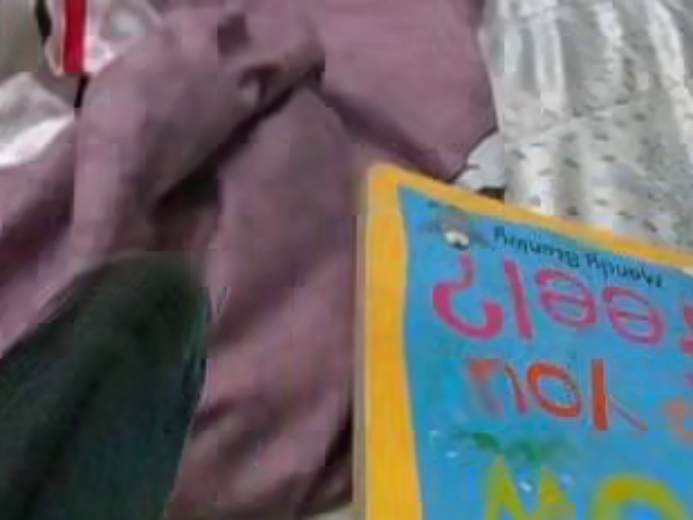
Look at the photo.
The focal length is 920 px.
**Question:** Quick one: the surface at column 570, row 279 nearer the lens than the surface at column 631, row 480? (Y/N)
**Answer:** N.

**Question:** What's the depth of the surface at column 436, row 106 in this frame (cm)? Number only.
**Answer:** 36.6

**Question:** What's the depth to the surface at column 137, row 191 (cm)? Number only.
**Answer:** 22.9

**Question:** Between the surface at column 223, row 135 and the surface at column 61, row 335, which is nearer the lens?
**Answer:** surface at column 61, row 335

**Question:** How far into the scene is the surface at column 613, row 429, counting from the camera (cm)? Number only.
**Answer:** 26.0

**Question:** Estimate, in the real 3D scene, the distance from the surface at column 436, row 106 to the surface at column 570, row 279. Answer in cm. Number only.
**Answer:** 9.6

